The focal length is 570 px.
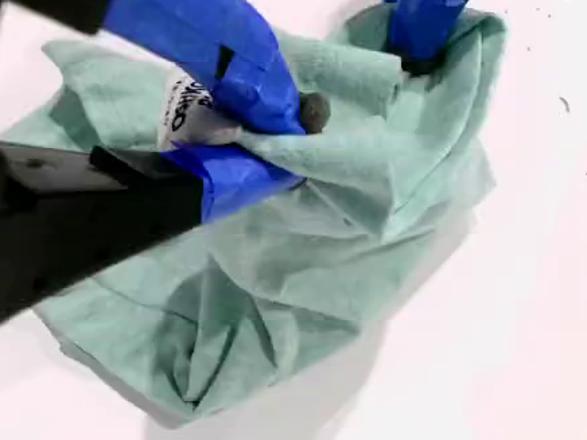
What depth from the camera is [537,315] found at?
19.1 centimetres

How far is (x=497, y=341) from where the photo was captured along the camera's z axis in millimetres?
186

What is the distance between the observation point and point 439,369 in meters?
0.18

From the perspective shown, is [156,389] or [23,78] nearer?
[156,389]

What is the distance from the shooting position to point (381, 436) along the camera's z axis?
171mm

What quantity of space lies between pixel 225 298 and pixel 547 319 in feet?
0.35

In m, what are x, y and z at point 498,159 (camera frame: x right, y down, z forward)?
(0.083, -0.027, 0.225)

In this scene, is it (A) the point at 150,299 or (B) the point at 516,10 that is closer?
(A) the point at 150,299

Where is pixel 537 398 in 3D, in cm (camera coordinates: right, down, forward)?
(7.4, 6.0, 17.7)

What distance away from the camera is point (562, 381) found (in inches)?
7.08

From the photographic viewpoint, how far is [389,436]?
0.17 metres

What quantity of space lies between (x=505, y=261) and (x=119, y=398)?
0.13 metres

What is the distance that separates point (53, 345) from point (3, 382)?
0.050 feet

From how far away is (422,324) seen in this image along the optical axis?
0.19 meters

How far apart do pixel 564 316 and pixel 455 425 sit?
0.183ft

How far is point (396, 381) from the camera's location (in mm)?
179

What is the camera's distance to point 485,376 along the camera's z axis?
180 mm

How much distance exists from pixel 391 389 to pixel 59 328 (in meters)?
0.10

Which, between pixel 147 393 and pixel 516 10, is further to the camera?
pixel 516 10

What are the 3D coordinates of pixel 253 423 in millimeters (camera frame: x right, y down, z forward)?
(-10, 63, 173)

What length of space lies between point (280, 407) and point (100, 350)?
55mm
